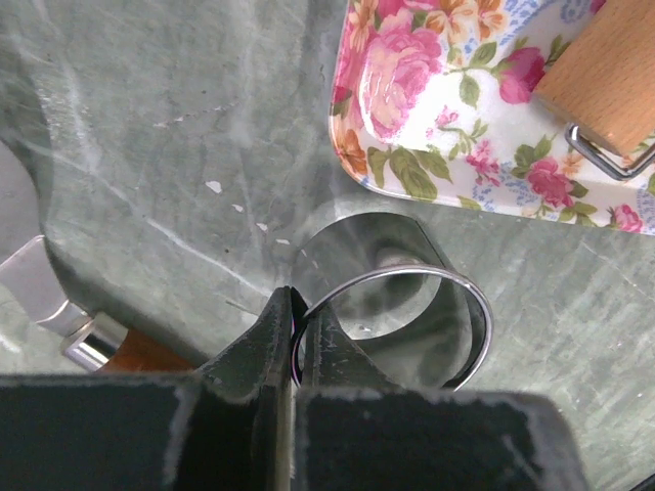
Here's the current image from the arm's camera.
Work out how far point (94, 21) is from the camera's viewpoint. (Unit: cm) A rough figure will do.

11 cm

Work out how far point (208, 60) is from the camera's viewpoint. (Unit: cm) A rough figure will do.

12 cm

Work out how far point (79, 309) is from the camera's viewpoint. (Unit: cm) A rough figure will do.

14 cm

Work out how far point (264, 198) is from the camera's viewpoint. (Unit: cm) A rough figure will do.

14 cm

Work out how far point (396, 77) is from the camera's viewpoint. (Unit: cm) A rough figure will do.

12 cm

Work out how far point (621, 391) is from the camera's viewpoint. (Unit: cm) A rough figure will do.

23 cm

